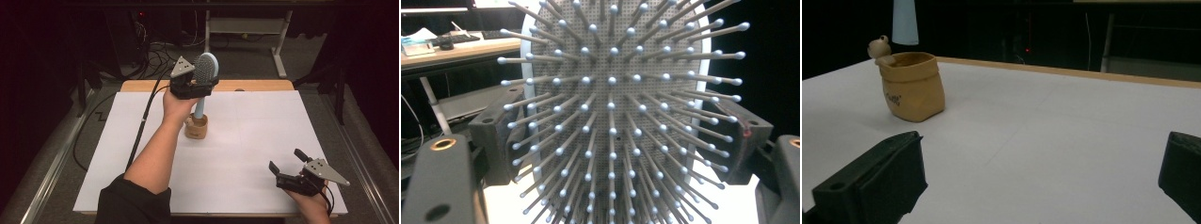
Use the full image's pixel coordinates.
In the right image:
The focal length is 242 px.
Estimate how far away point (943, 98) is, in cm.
34.2
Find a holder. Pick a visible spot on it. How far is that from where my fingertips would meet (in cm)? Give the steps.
Where the fingertips would meet: pixel (1040, 146), depth ≈ 11.2 cm
Holder: pixel (913, 84), depth ≈ 30.2 cm
Ahead = object depth − fingertip depth = 30.2 − 11.2 = 19.0 cm
Right of the fingertips ≈ -14.4 cm
Down from the fingertips ≈ -6.7 cm
Distance = √(ahead² + right² + down²) = √(19.0² + (-14.4)² + (-6.7)²) = 24.8 cm
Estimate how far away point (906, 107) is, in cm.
31.5
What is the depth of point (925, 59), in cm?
33.3
